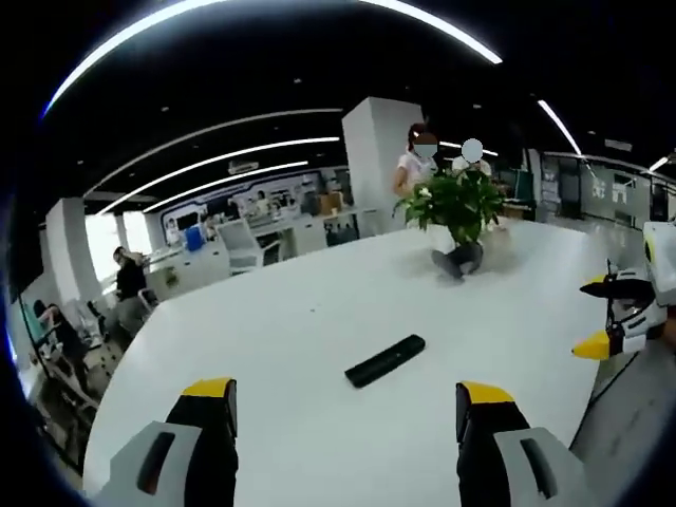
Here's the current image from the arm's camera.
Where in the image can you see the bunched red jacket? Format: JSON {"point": null}
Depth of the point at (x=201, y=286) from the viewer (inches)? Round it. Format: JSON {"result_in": 85}
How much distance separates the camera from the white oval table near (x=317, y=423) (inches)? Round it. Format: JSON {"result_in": 10}
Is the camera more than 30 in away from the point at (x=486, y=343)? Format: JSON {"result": false}
